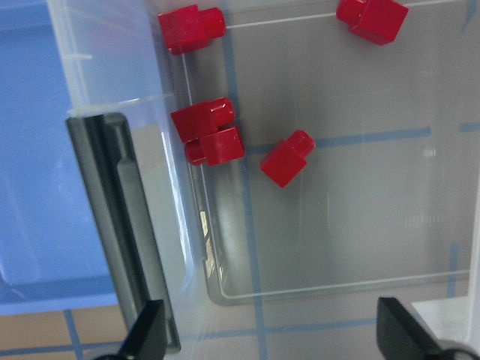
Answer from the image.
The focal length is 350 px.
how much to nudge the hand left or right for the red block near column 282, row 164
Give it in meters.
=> right by 0.026 m
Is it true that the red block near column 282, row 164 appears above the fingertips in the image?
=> yes
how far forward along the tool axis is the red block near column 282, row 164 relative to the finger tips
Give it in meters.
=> roughly 0.191 m
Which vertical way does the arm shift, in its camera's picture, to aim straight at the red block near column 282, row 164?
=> up
